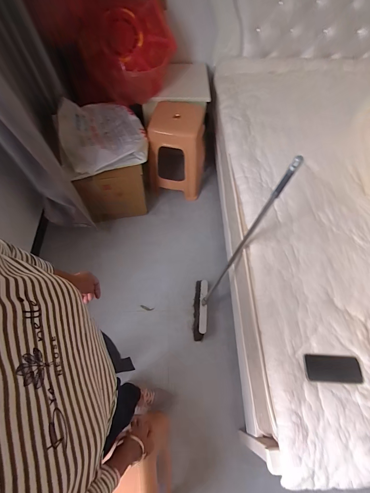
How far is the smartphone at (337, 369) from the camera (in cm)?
82.8
